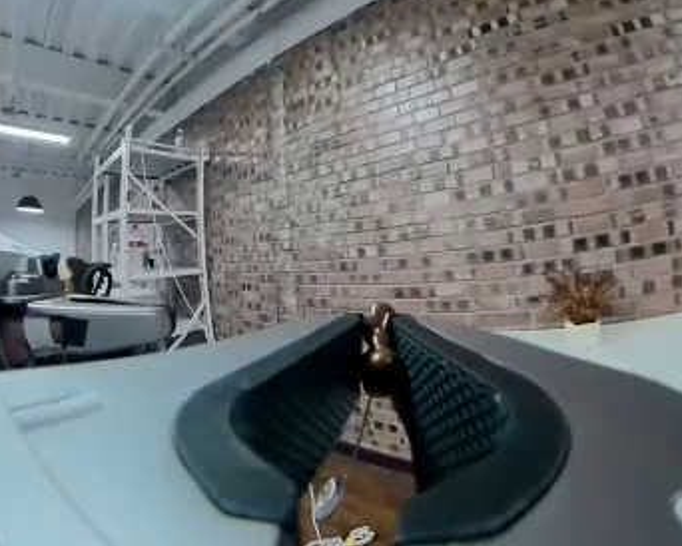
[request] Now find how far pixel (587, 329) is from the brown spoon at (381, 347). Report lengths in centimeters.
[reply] The real-world distance between the brown spoon at (381, 347) and pixel (587, 329) is approximately 91.3cm.
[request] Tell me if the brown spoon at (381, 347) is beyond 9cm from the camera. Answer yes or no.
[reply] yes
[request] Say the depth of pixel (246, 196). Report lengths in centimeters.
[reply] In this image, the depth of pixel (246, 196) is roughly 187.3cm.
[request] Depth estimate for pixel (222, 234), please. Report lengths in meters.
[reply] Pixel (222, 234) appears at a camera distance of 2.101m.
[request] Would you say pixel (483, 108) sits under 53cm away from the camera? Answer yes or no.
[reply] no
